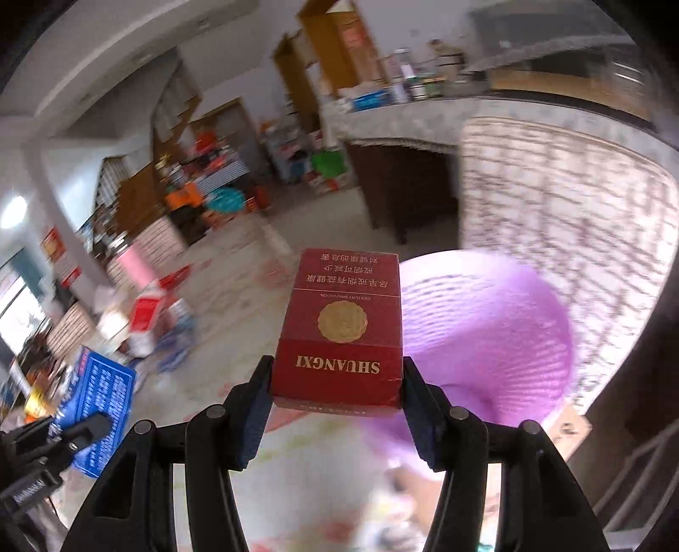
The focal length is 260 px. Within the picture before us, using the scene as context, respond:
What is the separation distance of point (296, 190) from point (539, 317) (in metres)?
3.74

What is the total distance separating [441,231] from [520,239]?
1.34 m

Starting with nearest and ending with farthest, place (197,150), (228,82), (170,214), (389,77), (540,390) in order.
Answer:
(540,390) < (389,77) < (170,214) < (197,150) < (228,82)

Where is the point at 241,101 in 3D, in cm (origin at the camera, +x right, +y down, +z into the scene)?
(-170.9, -348.3, 355.5)

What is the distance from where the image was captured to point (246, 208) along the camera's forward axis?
2.72m

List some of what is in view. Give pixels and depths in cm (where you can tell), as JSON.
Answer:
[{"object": "purple mesh trash basket", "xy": [480, 340]}, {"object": "red Shuangxi cigarette pack", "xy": [344, 327], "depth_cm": 11.4}]

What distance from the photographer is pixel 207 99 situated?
3.33 meters

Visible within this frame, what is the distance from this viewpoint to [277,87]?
348.4cm

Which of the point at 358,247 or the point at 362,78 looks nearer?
the point at 358,247

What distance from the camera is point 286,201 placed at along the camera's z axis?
3251 mm

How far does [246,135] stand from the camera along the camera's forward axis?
3.97 meters

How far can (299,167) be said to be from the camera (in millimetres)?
3664

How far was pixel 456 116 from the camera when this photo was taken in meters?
0.63

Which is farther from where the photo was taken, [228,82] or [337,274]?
[228,82]

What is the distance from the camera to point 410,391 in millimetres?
93

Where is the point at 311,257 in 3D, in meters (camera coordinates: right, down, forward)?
(-0.013, -0.020, 0.140)

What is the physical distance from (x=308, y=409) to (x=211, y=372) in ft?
0.76

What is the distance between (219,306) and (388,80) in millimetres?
1905
